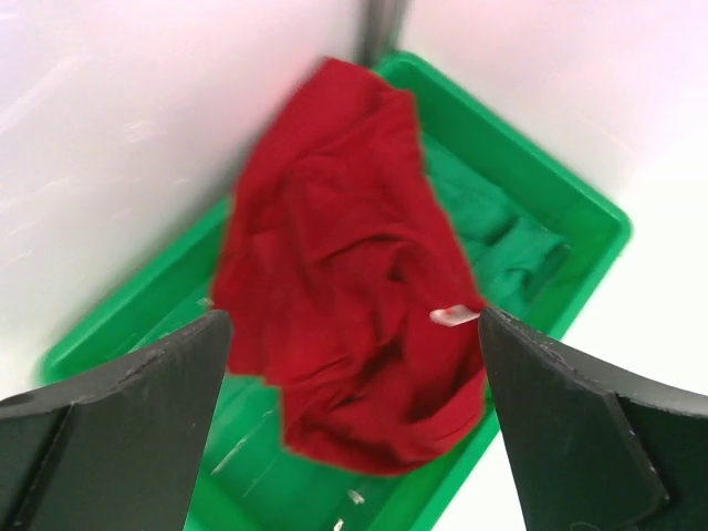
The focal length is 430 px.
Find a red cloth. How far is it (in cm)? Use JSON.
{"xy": [343, 257], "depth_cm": 27.0}
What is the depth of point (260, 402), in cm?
32.0
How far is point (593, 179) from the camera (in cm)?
35.4
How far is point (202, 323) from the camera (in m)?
0.128
